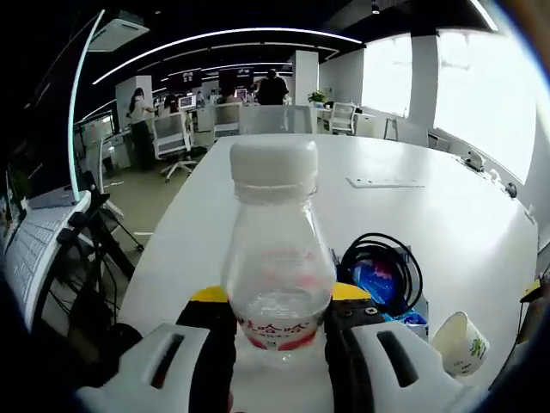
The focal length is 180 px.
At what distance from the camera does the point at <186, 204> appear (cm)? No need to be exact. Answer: About 37 cm
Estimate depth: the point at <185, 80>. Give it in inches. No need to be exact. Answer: About 89 in
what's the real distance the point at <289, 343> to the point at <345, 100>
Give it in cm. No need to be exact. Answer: About 568 cm
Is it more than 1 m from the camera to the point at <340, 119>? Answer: Yes
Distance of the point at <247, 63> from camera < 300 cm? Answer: No
